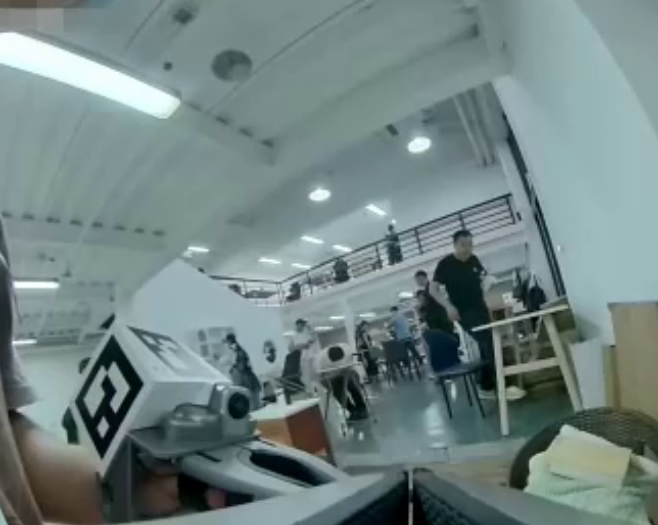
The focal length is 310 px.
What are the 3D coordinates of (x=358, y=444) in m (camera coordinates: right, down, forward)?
(0.196, 1.557, 2.376)

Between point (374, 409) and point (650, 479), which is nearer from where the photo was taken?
point (650, 479)

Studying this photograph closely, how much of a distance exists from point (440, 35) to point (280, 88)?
1.11 m

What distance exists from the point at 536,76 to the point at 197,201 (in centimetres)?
294.9

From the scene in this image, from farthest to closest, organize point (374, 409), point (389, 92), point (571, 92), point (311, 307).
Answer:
1. point (311, 307)
2. point (374, 409)
3. point (389, 92)
4. point (571, 92)

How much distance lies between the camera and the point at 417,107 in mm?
2093

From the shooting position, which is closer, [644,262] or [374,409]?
[644,262]

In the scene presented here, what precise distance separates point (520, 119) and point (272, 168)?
2.07m

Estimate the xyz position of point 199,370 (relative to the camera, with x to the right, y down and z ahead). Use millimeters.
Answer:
(-92, 71, 205)

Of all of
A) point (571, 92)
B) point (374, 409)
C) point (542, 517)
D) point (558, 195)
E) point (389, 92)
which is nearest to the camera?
point (542, 517)

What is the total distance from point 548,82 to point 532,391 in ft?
7.96

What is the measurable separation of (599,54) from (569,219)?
1313 mm

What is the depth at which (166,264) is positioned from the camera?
386.1cm

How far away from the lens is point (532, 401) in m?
1.93

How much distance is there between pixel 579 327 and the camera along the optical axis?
77.74 inches

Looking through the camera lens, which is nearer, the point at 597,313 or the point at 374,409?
the point at 597,313

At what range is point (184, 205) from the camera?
3.11 metres

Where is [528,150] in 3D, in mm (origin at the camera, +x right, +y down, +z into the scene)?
(1612, -1027, 2229)

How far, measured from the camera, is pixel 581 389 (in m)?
1.27

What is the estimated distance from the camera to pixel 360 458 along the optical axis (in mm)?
2079

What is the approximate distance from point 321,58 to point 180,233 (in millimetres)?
2457

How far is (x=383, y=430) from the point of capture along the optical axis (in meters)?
2.56

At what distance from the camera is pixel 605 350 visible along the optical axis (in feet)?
3.80
